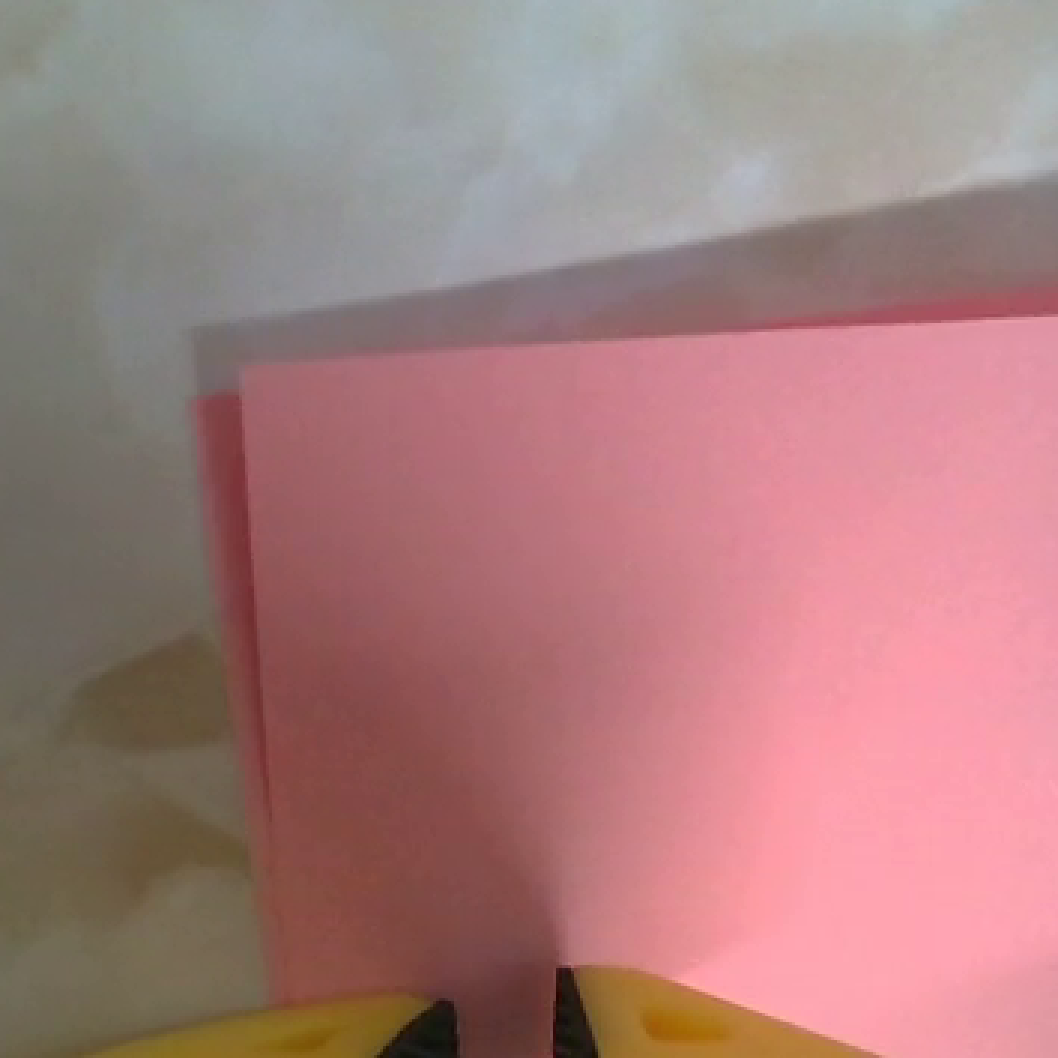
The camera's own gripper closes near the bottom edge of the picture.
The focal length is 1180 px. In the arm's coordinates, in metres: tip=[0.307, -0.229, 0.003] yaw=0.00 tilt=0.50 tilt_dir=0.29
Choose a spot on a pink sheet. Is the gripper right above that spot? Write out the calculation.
Pink sheet: at (793, 670)
Where the gripper would land: (474, 1019)
Error right in the picture ≈ 0.022 m
Error up in the picture ≈ 0.029 m
Picture right, in the arm's axes = (cos(yaw), sin(yaw)) = (cos(0.00), sin(0.00)) = (1.000, 0.000)
Picture up, in the arm's axes = (-sin(yaw), cos(yaw)) = (0.000, 1.000)
Move = error right · picture right + error up · picture up = 0.022 · (1.000, 0.000) + 0.029 · (0.000, 1.000) = (0.022, 0.029) m
New position = tip + move = (0.307, -0.229) + (0.022, 0.029) = (0.329, -0.200) m
Distance to move = √(0.022² + 0.029²) = 0.036 m
Lined up (within 0.02 m)? 0.036 ≥ 0.02, so no
